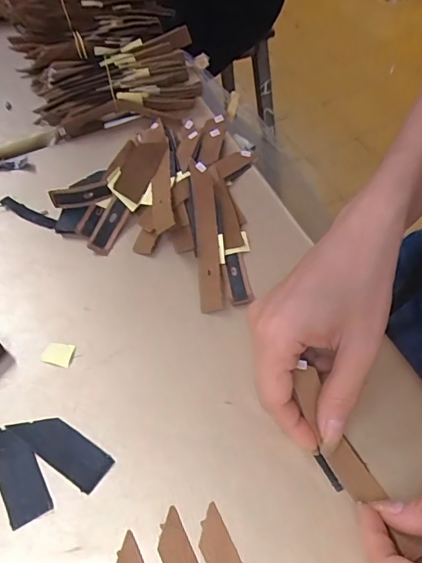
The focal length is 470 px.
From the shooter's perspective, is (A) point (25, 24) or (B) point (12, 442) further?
(A) point (25, 24)

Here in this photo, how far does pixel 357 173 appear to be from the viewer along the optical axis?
57.25 inches

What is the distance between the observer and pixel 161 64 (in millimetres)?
444

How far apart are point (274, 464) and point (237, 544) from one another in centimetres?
4.7

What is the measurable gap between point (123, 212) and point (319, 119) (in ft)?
4.496

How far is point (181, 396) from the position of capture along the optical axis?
295 mm

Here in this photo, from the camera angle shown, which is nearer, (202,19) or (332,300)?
(332,300)

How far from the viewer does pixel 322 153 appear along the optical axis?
1500mm

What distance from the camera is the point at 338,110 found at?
1613mm

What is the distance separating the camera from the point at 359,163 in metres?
1.479

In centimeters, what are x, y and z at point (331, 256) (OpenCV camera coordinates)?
(6.5, -1.4, 25.0)

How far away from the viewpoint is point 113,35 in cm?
46.8

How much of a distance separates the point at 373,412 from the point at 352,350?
0.068 meters

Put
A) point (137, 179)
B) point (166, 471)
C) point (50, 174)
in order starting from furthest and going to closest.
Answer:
1. point (50, 174)
2. point (137, 179)
3. point (166, 471)

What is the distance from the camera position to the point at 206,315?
1.078 ft

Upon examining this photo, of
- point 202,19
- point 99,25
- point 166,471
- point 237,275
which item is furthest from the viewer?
point 202,19

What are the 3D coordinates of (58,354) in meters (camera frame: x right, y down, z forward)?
(-0.102, 0.049, 0.314)

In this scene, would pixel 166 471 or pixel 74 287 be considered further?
pixel 74 287

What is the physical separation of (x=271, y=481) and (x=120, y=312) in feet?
0.497

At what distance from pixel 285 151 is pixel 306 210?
23.6 centimetres

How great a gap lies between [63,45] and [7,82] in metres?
0.069

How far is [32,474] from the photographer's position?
272 millimetres

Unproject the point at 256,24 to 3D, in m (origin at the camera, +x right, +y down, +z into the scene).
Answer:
(0.087, -0.482, 0.884)
